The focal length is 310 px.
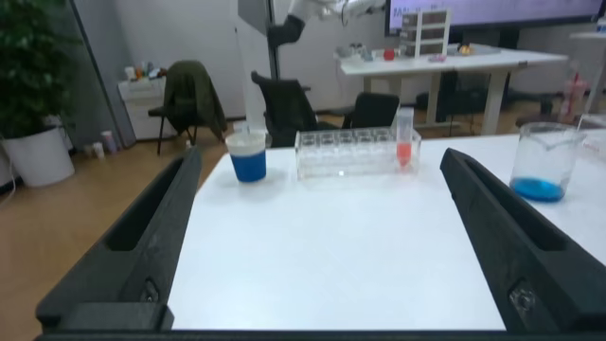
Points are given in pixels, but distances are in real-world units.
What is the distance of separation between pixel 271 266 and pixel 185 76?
2.687 m

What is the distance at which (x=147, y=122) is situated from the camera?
3135 mm

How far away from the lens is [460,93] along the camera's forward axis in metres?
3.110

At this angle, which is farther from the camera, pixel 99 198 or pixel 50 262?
pixel 99 198

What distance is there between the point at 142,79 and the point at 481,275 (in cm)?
330.9

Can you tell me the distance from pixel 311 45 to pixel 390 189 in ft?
10.069

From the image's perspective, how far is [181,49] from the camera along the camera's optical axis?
3.317 metres

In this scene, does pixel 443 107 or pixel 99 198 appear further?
pixel 443 107

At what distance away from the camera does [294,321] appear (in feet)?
1.065

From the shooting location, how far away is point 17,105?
210.6 centimetres

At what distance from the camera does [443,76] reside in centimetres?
299.3

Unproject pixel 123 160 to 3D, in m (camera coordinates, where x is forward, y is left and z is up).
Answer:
(2.787, 1.598, 0.082)

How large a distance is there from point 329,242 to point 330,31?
3199mm

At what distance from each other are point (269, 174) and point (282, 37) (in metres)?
1.620

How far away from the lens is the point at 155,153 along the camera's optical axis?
2.867m

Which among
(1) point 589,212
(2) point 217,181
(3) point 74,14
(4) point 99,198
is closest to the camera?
(1) point 589,212

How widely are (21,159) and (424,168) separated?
9.493 feet

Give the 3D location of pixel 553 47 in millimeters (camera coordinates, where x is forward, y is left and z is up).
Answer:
(3111, -2628, 1250)

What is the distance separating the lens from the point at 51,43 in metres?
2.308

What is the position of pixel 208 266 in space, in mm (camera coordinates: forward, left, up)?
(411, 120, -131)

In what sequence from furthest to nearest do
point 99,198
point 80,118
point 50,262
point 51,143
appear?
1. point 80,118
2. point 51,143
3. point 99,198
4. point 50,262

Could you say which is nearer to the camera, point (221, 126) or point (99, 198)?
point (99, 198)

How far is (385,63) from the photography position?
1918mm
